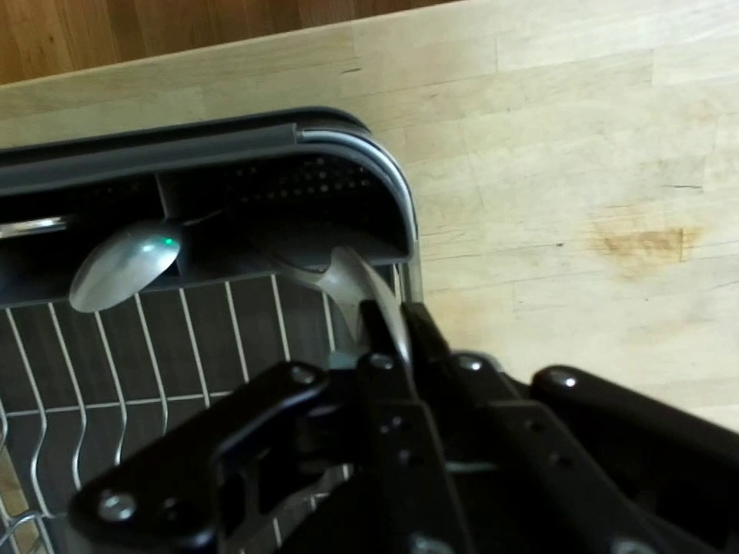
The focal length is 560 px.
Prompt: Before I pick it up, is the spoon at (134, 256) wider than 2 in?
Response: nope

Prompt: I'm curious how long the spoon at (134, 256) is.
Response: about 2.2 in

